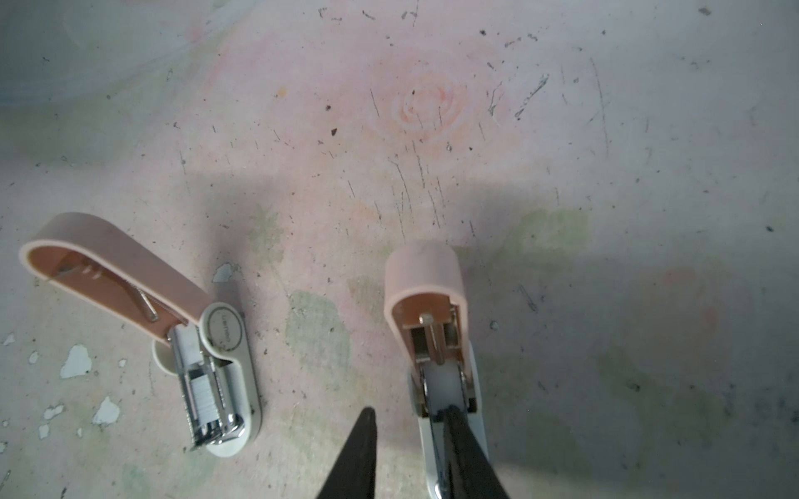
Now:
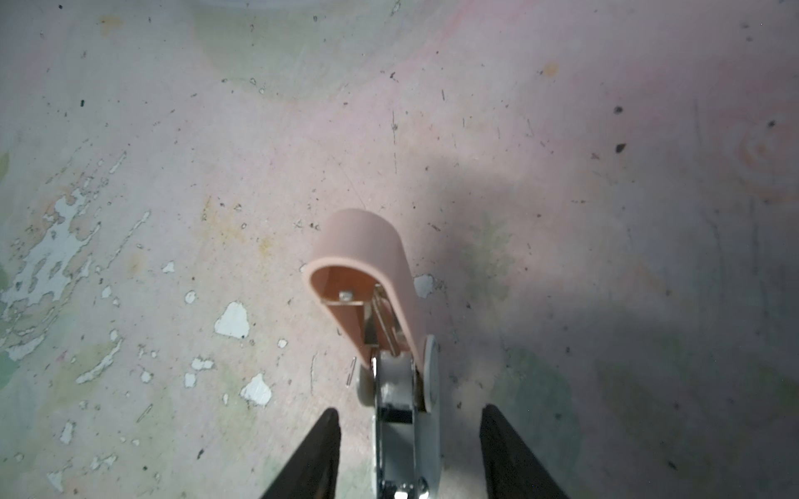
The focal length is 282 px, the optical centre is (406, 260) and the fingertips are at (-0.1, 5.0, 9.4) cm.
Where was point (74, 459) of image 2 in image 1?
out of view
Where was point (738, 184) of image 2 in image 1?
[404, 134]
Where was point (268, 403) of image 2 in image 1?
[118, 419]
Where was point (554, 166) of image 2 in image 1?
[296, 156]
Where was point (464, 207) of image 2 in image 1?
[243, 204]
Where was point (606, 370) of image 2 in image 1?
[354, 284]
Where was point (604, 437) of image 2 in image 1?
[362, 331]
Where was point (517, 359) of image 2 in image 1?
[298, 300]
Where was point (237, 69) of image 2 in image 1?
[48, 152]
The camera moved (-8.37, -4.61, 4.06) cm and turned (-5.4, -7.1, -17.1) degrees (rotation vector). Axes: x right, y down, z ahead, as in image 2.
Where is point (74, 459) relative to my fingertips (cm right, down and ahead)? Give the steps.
Match in image 1: out of view, so can't triangulate
Depth ≈ 15.8 cm
Right of the camera ≈ -18.8 cm
Down from the camera ≈ 10.4 cm
From the fingertips = (right, down, depth) - fingertips = (-18.8, 10.4, 15.8) - (-0.1, 5.0, 9.4) = (-18.7, 5.4, 6.4) cm
Between the fingers? no
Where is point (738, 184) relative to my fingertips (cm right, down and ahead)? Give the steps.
Match in image 1: (404, 134)
Lens distortion: small
Without the rotation = (404, 134) rotated by (5.4, 7.1, 17.1) degrees = (483, 109)
Disparity in x = 483 - 738 = -255 px
Pixels from centre = 483 - 406 = 77 px
Depth = (focal length × move right - pixels from centre × move ahead) / disparity = (282 × (-8.37) - 77 × 4.06) / (-255) = (-2360.34 - 312.62) / (-255) = -2672.96 / (-255) = 10.5 cm
Right of the camera = (x - centre x) × depth / focal length = (738 - 406) × 10.5 / 282 = 12.4 cm
Down from the camera = (y - centre y) × depth / focal length = (184 - 260) × 10.5 / 282 = -2.8 cm
From the fingertips = (right, down, depth) - fingertips = (12.4, -2.8, 10.5) - (-0.1, 5.0, 9.4) = (12.5, -7.8, 1.1) cm
Between the fingers? no
